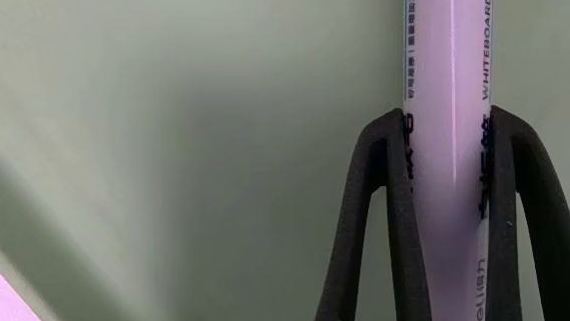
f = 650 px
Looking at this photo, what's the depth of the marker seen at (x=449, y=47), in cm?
10.1
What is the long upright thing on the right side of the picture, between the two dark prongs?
A whiteboard marker
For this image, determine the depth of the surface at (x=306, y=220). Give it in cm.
13.1
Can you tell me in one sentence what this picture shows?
A black two-fingered gripper is around a pale whiteboard marker with dark printing, in front of a plain grey-green surface with a soft shadow and a bit of pink in the bottom-left corner.
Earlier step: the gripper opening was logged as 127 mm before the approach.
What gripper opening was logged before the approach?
127 mm
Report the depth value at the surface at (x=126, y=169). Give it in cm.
13.4
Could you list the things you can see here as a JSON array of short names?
["whiteboard marker", "black gripper fingers", "grey-green surface", "pink patch in the corner"]
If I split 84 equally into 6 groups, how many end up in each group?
Each group gets 14.
